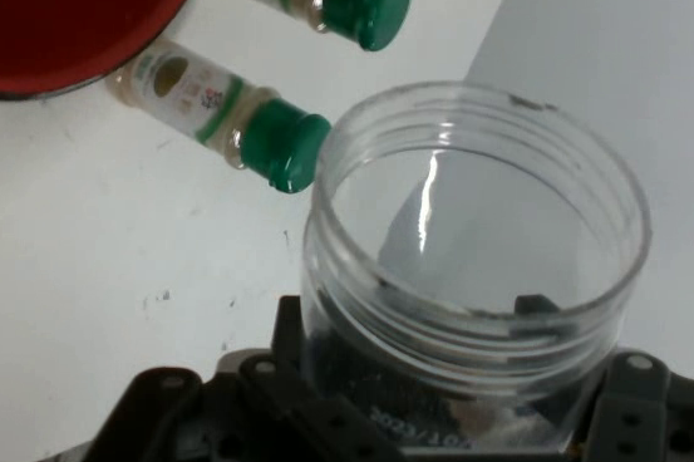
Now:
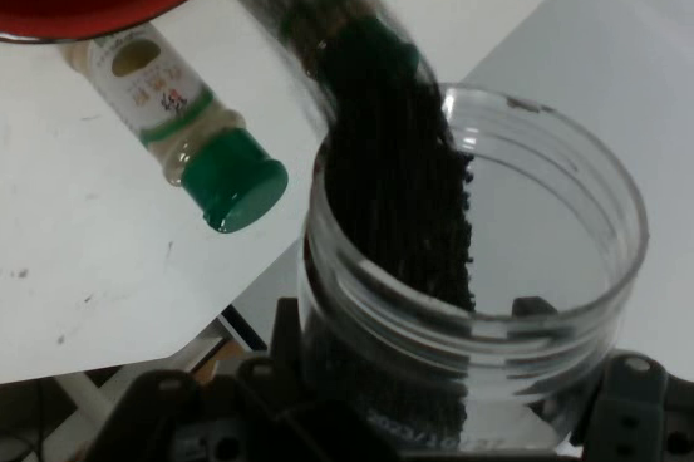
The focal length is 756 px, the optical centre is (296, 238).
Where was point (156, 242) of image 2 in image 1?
[270, 234]
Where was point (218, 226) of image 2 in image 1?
[287, 188]
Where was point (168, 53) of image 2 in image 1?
[195, 60]
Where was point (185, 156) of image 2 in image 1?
[238, 141]
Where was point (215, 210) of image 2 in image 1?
[277, 175]
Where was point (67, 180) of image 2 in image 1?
[167, 203]
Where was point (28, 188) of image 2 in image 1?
[138, 221]
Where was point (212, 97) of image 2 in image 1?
[242, 82]
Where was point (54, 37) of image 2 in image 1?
[88, 77]
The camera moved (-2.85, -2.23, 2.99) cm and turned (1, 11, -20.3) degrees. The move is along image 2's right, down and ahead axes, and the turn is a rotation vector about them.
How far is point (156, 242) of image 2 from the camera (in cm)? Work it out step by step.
Match in image 1: (270, 234)
Lens distortion: small
Without the rotation = (270, 234) rotated by (-1, -11, 20.3) degrees = (126, 212)
Shift in x = 126 − 156 = -30 px
Pixels from centre = 126 − 296 = -170 px
Depth = (focal length × move right − pixels from centre × move ahead) ÷ shift = (756 × (-2.85) − (-170) × 2.99) ÷ (-30) = (-2154.6 − (-508.3)) ÷ (-30) = -1646.3 ÷ (-30) = 54.9 cm
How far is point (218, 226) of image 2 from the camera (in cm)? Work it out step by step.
Match in image 1: (287, 188)
Lens distortion: small
Without the rotation = (287, 188) rotated by (-1, -11, 20.3) degrees = (159, 174)
Shift in x = 159 − 218 = -59 px
Pixels from centre = 159 − 296 = -137 px
Depth = (focal length × move right − pixels from centre × move ahead) ÷ shift = (756 × (-2.85) − (-137) × 2.99) ÷ (-59) = (-2154.6 − (-409.63)) ÷ (-59) = -1744.97 ÷ (-59) = 29.6 cm
